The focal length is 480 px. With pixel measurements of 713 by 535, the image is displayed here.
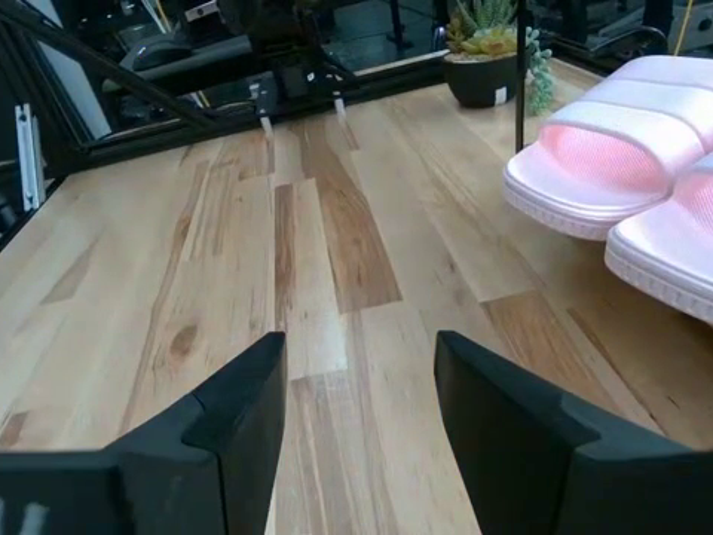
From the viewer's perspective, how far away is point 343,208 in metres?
0.444

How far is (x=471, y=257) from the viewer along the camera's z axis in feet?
1.145

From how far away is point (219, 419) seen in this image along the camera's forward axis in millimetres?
64

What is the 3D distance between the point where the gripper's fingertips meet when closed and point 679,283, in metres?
0.151

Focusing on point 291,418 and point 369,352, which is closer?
point 291,418

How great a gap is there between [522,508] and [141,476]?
0.057 metres

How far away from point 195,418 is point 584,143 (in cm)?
27.0

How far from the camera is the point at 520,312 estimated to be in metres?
0.296

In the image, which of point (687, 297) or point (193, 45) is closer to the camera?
point (687, 297)

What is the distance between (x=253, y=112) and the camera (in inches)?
27.22

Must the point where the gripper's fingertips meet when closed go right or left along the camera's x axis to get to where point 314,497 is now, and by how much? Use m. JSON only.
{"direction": "left", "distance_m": 0.022}

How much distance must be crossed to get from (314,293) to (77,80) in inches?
22.99

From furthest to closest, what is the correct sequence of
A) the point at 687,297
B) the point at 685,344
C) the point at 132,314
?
the point at 132,314 → the point at 685,344 → the point at 687,297

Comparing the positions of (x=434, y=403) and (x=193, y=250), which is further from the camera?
(x=193, y=250)

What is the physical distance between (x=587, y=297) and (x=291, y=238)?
233mm

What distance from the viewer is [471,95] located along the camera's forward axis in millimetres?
578

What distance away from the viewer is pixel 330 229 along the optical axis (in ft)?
1.372

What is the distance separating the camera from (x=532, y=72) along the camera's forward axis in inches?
22.82

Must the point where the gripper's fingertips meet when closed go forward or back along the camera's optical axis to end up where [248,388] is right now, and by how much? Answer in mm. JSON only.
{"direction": "back", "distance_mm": 35}

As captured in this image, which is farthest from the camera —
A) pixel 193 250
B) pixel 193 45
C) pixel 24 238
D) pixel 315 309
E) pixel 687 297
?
pixel 193 45

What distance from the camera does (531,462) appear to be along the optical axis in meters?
0.069

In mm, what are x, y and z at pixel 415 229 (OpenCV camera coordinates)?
(47, -31, 394)

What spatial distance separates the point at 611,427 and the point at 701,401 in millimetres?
209

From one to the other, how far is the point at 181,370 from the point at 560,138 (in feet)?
0.884

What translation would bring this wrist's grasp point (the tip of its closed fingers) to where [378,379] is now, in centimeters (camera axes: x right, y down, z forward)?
(0.9, 4.4, 16.2)

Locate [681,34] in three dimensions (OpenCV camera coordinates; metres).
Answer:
(1.869, -1.346, 2.890)

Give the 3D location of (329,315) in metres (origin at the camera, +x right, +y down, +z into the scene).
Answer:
(-0.019, 0.033, 0.324)
